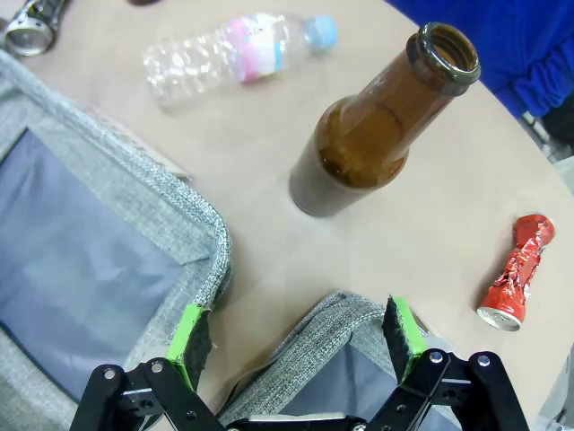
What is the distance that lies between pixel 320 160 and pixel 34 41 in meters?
0.34

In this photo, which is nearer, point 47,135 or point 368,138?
point 368,138

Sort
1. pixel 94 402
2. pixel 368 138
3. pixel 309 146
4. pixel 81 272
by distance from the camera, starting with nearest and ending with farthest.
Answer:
pixel 94 402, pixel 368 138, pixel 309 146, pixel 81 272

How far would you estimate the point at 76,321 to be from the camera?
0.744 feet

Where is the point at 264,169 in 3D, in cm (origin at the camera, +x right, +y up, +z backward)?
(-2.0, 4.3, -27.0)

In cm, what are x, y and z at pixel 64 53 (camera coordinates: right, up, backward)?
(-23.6, 17.7, -25.5)

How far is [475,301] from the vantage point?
0.28m

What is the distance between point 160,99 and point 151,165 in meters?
0.12

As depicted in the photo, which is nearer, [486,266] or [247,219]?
[247,219]

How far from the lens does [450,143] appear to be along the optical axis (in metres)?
0.30

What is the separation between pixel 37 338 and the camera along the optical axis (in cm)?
21.7

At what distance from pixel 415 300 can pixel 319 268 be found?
96 mm

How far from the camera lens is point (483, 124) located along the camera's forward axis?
315 mm

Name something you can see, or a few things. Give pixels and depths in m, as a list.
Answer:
- brown bottle (376, 136): 0.145 m
- crushed red can (518, 274): 0.264 m

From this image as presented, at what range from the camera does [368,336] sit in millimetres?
252

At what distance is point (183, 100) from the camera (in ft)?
0.88

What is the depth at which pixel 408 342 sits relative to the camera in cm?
10.2

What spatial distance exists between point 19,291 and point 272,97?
294 millimetres
